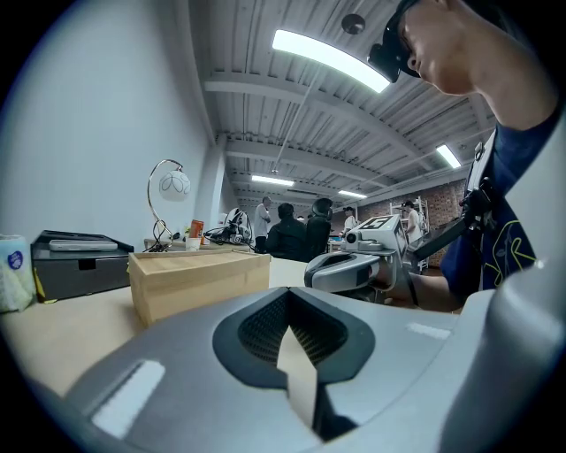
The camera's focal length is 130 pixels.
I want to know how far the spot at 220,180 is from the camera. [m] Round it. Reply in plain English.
Looking through the camera, the spot at 220,180 is about 2.7 m away.
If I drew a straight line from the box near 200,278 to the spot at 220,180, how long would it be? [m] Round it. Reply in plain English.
Between the box near 200,278 and the spot at 220,180, the distance is 3.0 m.
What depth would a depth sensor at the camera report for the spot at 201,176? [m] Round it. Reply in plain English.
The spot at 201,176 is at a depth of 2.2 m.
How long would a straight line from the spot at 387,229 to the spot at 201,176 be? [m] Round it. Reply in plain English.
Straight-line distance, the spot at 387,229 to the spot at 201,176: 2.8 m.
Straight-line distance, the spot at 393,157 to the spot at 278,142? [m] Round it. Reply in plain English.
The direct distance between the spot at 393,157 and the spot at 278,142 works out to 3.1 m.
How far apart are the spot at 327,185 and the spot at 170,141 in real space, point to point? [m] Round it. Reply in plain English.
Between the spot at 327,185 and the spot at 170,141, the distance is 4.7 m.
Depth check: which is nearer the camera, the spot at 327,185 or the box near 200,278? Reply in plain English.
In the depth comparison of the spot at 327,185 and the box near 200,278, the closer one is the box near 200,278.
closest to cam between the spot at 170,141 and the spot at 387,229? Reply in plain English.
Of the spot at 170,141 and the spot at 387,229, the camera is closer to the spot at 387,229.
